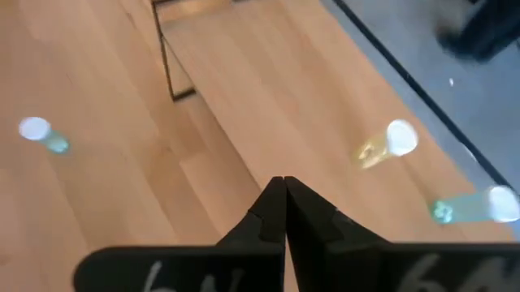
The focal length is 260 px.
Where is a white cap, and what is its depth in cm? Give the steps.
Location: (401, 134)
Edge pixels: (395, 120), (406, 153)
Span in pixels = sqrt((406 - 395)**2 + (153 - 120)**2) = 35 px
True span ~ 2.9 cm
Depth = focal length * true span / span in pixels = 260 * 2.9 / 35 = 21.5 cm
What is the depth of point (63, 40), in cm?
41.4
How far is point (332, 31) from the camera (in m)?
0.321
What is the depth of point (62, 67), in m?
0.398
